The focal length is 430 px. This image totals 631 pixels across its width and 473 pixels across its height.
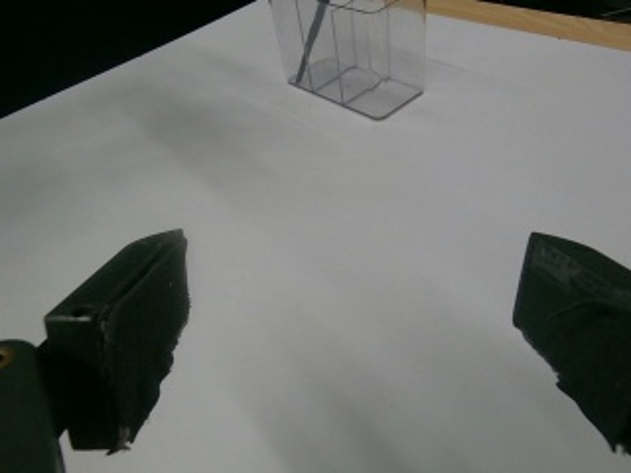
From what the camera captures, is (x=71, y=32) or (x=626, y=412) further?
(x=71, y=32)

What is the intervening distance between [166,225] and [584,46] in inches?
15.17

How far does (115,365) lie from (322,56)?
0.336 meters

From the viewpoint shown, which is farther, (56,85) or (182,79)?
(56,85)

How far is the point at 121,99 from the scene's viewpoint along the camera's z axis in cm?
45.8

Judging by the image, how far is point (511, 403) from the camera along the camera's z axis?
18.8cm

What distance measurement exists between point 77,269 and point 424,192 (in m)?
0.241

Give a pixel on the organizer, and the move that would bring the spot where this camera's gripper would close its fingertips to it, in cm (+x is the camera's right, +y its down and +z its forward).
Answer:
[350,52], offset (1.9, -14.6, 21.2)

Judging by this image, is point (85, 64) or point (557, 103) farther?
point (85, 64)

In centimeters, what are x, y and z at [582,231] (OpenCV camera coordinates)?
(15.1, -0.3, 24.3)

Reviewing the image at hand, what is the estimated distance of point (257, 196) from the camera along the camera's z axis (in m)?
0.311

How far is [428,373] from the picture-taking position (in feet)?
0.666

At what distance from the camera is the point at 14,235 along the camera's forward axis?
32.7 cm

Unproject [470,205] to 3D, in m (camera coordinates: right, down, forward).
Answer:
(0.097, -0.019, 0.271)

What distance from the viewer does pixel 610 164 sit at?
0.276 meters

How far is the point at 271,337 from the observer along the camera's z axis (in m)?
0.229

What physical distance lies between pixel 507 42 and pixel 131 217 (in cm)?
37.3

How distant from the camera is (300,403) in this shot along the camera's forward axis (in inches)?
8.00
